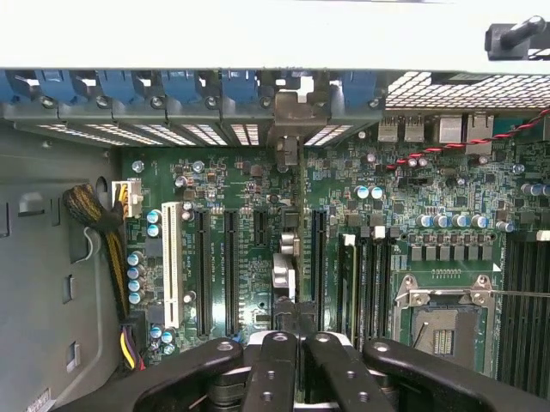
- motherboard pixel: (259, 180)
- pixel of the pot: No pot visible.
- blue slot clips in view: YES.
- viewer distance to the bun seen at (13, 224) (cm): Not found.
